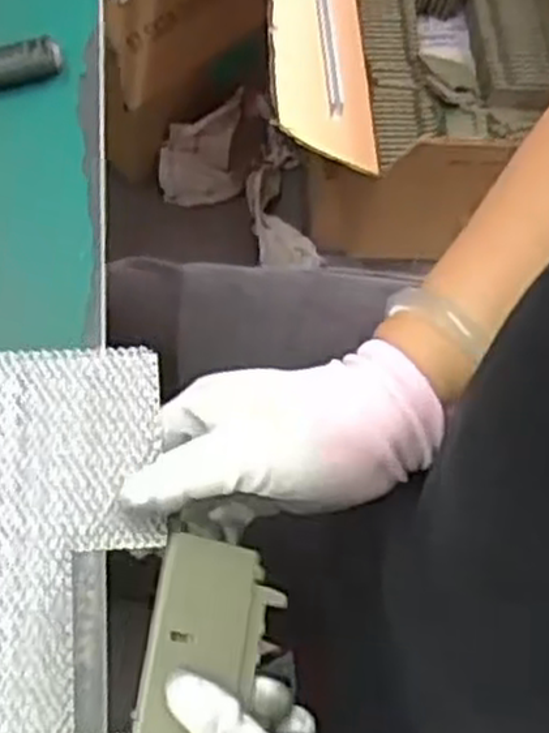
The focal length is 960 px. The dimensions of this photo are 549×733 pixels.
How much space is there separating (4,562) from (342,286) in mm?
333

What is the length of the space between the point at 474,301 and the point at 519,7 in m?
0.85

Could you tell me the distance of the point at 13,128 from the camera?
0.47 meters

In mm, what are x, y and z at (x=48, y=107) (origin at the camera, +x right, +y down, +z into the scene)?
(-115, -132, 473)

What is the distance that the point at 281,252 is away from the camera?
4.033 feet

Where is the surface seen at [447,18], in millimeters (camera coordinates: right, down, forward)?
(202, -408, 1126)

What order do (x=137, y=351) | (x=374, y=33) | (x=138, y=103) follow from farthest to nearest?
(x=138, y=103)
(x=374, y=33)
(x=137, y=351)

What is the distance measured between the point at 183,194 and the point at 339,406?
0.90 metres

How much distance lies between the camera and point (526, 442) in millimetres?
309

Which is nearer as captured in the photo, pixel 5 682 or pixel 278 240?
pixel 5 682

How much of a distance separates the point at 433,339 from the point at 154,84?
2.804ft

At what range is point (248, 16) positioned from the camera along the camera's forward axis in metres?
1.25

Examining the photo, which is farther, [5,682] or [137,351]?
[137,351]

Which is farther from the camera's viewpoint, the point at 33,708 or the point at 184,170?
the point at 184,170

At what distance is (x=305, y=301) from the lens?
0.63 meters

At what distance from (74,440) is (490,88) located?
811 millimetres

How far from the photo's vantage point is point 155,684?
394mm

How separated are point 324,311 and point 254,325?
4.7 centimetres

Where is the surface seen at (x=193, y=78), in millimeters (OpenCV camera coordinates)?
(-105, -373, 1221)

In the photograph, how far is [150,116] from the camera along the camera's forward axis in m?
1.19

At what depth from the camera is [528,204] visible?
1.430 feet

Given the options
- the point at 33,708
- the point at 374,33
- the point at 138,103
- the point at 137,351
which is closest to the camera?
the point at 33,708

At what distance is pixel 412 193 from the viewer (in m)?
0.95
